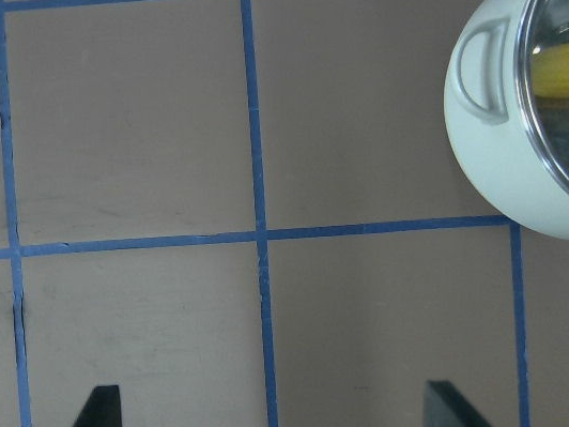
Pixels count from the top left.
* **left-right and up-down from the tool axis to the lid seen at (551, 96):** Right: 25 centimetres / up: 13 centimetres
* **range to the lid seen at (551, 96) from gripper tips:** 38 centimetres
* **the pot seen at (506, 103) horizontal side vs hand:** Right
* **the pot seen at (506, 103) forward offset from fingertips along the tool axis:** 20 centimetres
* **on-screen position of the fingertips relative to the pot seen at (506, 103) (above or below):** Below
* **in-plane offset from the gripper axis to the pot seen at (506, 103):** Right: 18 centimetres / up: 12 centimetres
